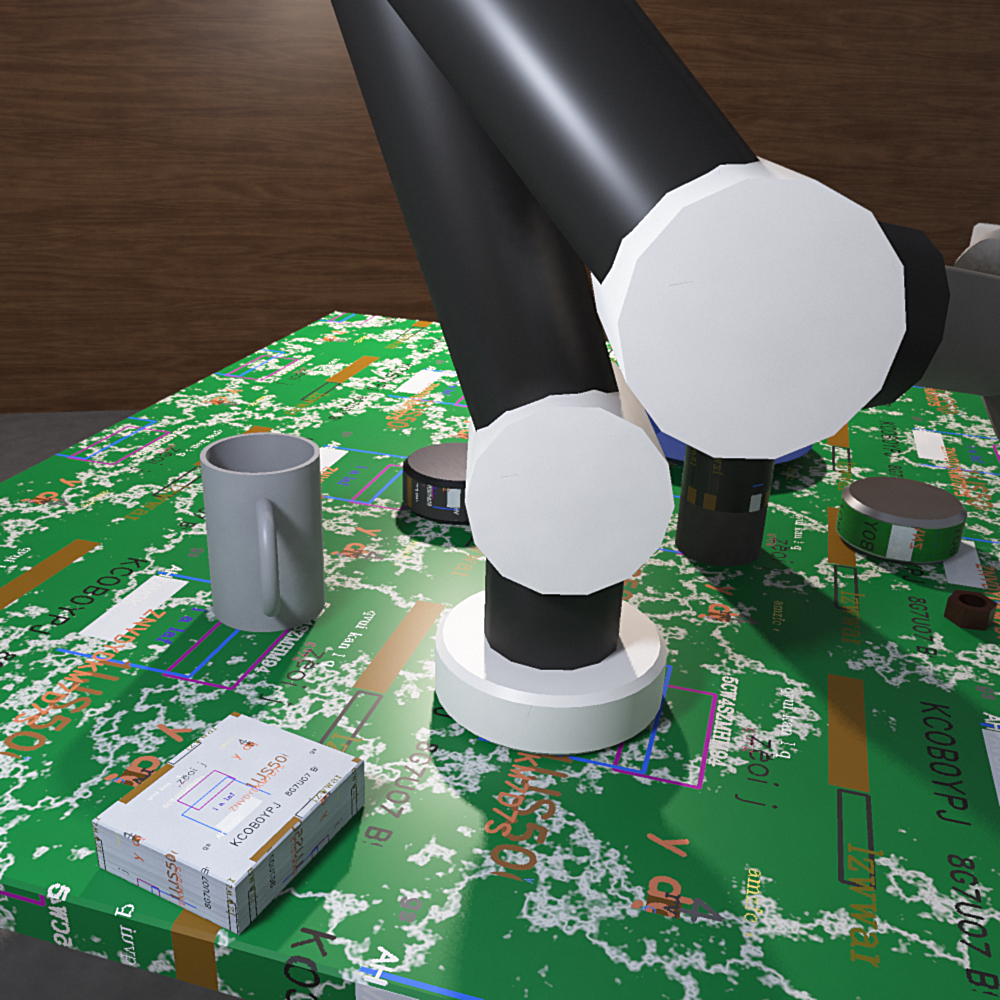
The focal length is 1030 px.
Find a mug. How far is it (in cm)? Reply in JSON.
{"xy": [264, 511], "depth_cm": 55.3}
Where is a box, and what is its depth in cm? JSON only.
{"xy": [231, 819], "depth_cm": 42.1}
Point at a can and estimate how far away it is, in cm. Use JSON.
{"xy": [901, 520], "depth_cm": 70.3}
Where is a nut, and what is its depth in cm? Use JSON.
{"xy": [970, 610], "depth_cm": 63.2}
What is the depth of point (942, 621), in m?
0.645
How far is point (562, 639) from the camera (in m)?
0.508
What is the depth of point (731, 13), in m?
3.147
